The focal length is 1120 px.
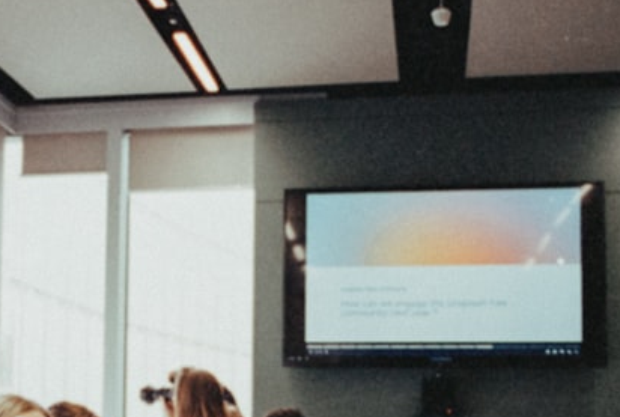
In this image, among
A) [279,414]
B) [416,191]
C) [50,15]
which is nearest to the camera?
[279,414]

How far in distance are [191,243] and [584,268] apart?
2139 millimetres

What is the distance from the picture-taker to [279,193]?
599 centimetres

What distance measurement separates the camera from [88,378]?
6141 millimetres

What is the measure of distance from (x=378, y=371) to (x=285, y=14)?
1.91 meters

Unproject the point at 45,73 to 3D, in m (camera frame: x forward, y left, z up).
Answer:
(5.76, 1.37, 0.70)

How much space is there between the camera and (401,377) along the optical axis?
5.78 metres

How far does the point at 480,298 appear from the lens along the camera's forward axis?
572 cm

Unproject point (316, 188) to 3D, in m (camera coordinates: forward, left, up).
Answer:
(5.93, -0.03, 0.10)

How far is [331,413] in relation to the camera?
5762 mm

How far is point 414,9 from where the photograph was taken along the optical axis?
5.20 metres

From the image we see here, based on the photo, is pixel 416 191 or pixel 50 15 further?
pixel 416 191

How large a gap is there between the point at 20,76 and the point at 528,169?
2661mm

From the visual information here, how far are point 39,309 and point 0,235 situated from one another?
483 mm

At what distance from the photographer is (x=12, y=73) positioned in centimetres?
576

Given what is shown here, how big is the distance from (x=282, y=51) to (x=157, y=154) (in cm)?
120

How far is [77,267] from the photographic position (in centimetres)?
630

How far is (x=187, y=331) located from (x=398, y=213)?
1433mm

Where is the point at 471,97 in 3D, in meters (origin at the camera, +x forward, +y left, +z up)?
(5.97, -0.82, 0.56)

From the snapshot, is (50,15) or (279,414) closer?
(279,414)

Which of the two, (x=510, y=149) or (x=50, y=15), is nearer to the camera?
(x=50, y=15)

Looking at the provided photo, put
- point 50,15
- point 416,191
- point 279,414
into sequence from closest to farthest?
point 279,414 < point 50,15 < point 416,191

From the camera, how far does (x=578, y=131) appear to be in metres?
5.90
